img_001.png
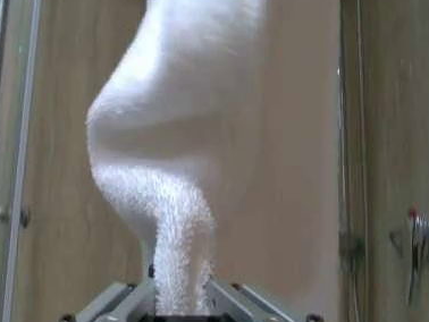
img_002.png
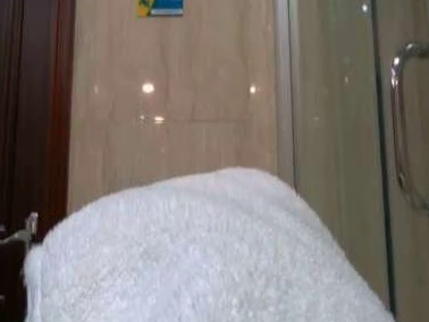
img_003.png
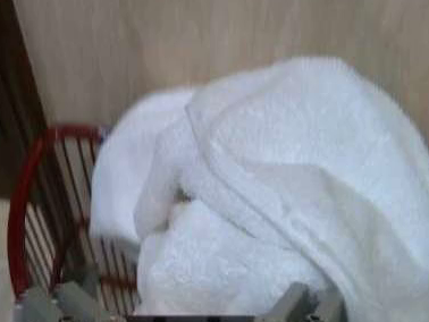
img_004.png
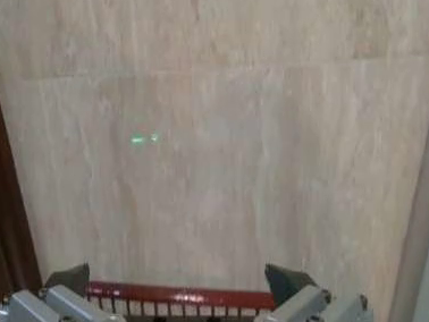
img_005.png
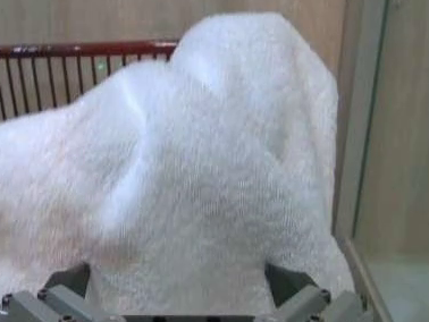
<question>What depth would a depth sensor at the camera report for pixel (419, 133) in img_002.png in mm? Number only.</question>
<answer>466</answer>
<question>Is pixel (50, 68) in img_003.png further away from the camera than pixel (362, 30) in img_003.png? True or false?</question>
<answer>true</answer>
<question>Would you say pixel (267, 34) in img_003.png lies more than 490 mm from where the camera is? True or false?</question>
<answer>false</answer>
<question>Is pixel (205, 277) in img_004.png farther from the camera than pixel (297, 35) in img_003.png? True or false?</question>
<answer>true</answer>
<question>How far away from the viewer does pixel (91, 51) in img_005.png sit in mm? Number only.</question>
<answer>392</answer>
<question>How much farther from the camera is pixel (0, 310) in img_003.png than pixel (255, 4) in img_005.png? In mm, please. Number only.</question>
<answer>312</answer>
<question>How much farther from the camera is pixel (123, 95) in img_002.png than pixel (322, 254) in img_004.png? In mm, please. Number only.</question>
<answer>417</answer>
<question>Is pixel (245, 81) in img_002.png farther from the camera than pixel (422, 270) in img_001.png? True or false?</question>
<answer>true</answer>
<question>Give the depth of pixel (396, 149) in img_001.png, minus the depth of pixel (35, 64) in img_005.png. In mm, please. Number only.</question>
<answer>472</answer>
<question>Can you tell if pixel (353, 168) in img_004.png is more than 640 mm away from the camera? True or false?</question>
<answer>false</answer>
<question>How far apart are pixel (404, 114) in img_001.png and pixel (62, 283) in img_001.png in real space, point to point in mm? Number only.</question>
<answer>847</answer>
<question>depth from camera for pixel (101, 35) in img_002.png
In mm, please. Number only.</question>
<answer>887</answer>
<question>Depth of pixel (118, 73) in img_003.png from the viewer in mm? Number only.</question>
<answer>413</answer>
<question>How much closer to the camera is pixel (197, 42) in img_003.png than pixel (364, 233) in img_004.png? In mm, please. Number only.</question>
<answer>64</answer>
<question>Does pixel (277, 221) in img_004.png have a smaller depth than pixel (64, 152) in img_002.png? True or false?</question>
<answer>true</answer>
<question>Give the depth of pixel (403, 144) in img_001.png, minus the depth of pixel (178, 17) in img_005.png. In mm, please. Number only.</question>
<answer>450</answer>
